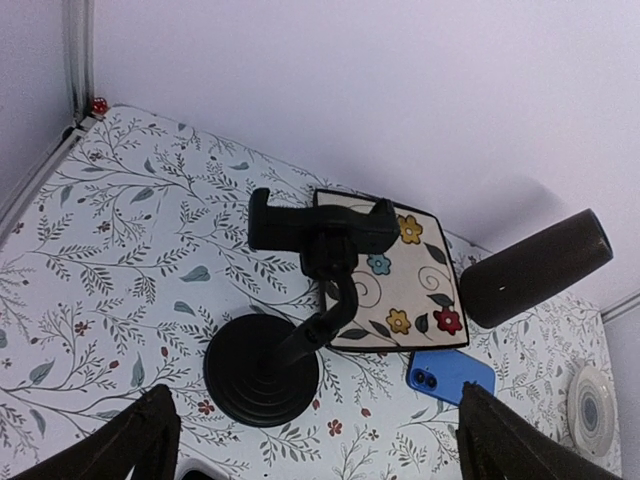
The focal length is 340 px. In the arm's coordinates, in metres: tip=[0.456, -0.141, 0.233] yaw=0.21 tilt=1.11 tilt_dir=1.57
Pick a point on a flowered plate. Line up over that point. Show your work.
Flowered plate: at (410, 310)
Going straight down, the gripper lands at: (218, 428)
Gap right in the picture ≈ 0.216 m
Gap up in the picture ≈ 0.148 m
Picture right, in the arm's axes = (cos(yaw), sin(yaw)) = (cos(0.21), sin(0.21)) = (0.978, 0.208)
Picture up, in the arm's axes = (-sin(yaw), cos(yaw)) = (-0.208, 0.978)
Move = gap right * picture right + gap up * picture up = 0.216 * (0.978, 0.208) + 0.148 * (-0.208, 0.978) = (0.180, 0.190) m
New position = tip + move = (0.456, -0.141) + (0.180, 0.190) = (0.636, 0.049) m
Length of the move = sqrt(0.180^2 + 0.190^2) = 0.262 m
Lined up before the move (within 0.02 m)? 0.262 >= 0.02, so no
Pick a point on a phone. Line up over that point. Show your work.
Phone: at (438, 374)
Going straight down, the gripper lands at: (218, 428)
Gap right in the picture ≈ 0.251 m
Gap up in the picture ≈ 0.067 m
Picture right, in the arm's axes = (cos(yaw), sin(yaw)) = (cos(0.21), sin(0.21)) = (0.978, 0.208)
Picture up, in the arm's axes = (-sin(yaw), cos(yaw)) = (-0.208, 0.978)
Move = gap right * picture right + gap up * picture up = 0.251 * (0.978, 0.208) + 0.067 * (-0.208, 0.978) = (0.232, 0.118) m
New position = tip + move = (0.456, -0.141) + (0.232, 0.118) = (0.688, -0.023) m
Length of the move = sqrt(0.232^2 + 0.118^2) = 0.260 m
Lined up before the move (within 0.02 m)? 0.260 >= 0.02, so no
